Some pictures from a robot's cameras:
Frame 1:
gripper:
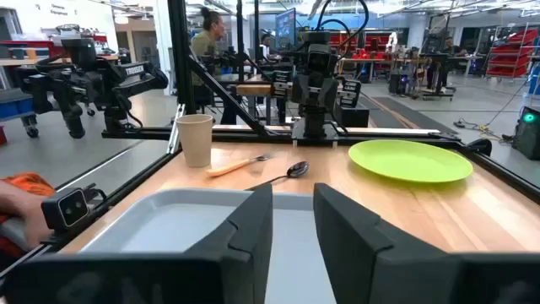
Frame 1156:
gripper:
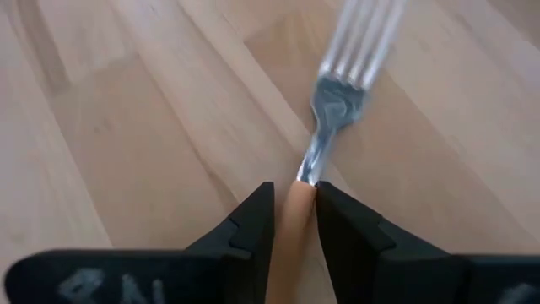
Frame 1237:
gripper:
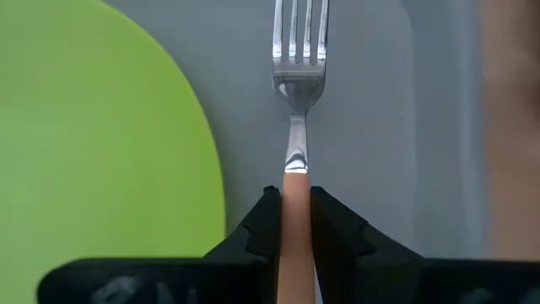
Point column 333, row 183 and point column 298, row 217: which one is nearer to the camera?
For point column 333, row 183 versus point column 298, row 217, closer to the camera is point column 298, row 217.

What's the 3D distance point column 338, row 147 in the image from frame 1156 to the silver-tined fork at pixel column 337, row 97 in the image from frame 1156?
The vector from point column 338, row 147 in the image from frame 1156 to the silver-tined fork at pixel column 337, row 97 in the image from frame 1156 has a length of 2.0 cm.

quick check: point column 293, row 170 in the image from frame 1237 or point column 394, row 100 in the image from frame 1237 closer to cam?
Between point column 293, row 170 in the image from frame 1237 and point column 394, row 100 in the image from frame 1237, the one more in the foreground is point column 293, row 170 in the image from frame 1237.

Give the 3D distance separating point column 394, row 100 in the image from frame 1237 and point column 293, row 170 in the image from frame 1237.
Measured in 3D, the distance from point column 394, row 100 in the image from frame 1237 to point column 293, row 170 in the image from frame 1237 is 7.6 cm.

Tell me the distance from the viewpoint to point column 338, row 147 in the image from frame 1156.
The distance from the camera to point column 338, row 147 in the image from frame 1156 comes out to 10.1 cm.

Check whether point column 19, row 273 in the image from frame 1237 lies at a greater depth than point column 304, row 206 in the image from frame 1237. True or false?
True

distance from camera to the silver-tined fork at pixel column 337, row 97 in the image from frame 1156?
Relative to the camera, the silver-tined fork at pixel column 337, row 97 in the image from frame 1156 sits at a depth of 10.5 cm.

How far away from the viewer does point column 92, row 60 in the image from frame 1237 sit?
Measured from the camera, point column 92, row 60 in the image from frame 1237 is 14.2 cm away.

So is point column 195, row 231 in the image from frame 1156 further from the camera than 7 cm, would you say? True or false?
True

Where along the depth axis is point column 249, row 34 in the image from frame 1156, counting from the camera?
Seen from the camera, point column 249, row 34 in the image from frame 1156 lies at a depth of 11.4 cm.

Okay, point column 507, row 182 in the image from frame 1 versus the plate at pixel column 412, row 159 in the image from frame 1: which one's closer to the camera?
Between the plate at pixel column 412, row 159 in the image from frame 1 and point column 507, row 182 in the image from frame 1, the nearer to the camera turns out to be point column 507, row 182 in the image from frame 1.

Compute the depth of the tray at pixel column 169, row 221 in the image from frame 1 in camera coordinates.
Measured from the camera, the tray at pixel column 169, row 221 in the image from frame 1 is 41.8 cm away.

